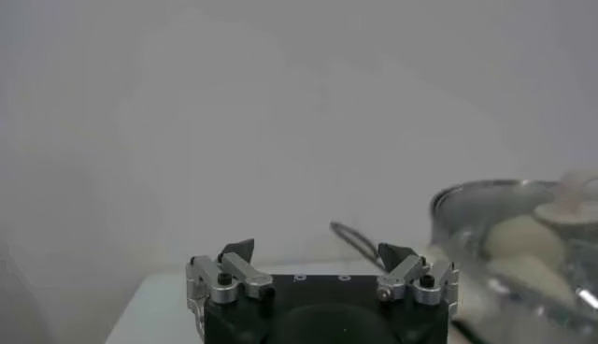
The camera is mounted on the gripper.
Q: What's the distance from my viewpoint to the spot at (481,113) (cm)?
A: 53.3 centimetres
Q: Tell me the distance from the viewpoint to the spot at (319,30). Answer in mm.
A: 445 millimetres
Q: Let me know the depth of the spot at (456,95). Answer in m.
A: 0.516 metres
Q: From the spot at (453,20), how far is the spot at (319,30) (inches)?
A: 8.5 inches
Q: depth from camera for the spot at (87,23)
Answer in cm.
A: 39.8 centimetres
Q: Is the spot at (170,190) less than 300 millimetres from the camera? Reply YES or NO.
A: NO
